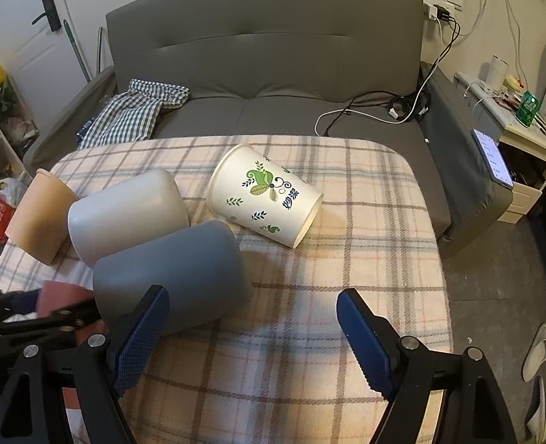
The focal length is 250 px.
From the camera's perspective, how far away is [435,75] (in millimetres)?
594

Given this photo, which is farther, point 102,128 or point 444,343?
point 102,128

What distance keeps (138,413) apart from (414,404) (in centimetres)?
19.8

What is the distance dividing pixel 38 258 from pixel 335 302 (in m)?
0.306

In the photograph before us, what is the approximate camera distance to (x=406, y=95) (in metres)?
0.697

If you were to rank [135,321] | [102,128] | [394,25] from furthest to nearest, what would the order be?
[102,128] → [394,25] → [135,321]

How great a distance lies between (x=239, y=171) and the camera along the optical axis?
0.644ft

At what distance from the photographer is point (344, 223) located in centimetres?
24.1

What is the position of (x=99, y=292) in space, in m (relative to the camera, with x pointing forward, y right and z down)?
(0.131, -0.111, 0.046)

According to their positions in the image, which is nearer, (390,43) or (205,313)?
(205,313)

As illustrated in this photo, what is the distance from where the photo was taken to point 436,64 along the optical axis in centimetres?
57.9

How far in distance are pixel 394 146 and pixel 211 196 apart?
1.959 feet

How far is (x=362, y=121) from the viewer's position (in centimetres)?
68.5

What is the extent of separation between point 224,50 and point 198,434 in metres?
0.933

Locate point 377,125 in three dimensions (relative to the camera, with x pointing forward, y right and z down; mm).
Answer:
(674, 317, -285)

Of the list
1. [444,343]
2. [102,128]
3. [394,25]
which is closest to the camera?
[444,343]

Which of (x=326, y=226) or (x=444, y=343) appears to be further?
(x=326, y=226)

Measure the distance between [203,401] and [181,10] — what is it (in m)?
0.995

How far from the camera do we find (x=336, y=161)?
292mm

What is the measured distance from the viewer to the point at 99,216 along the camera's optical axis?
175mm

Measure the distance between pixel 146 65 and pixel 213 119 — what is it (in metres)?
0.413

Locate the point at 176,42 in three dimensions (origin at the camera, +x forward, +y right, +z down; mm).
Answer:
(684, -326, -639)

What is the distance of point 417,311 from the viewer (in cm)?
18.4
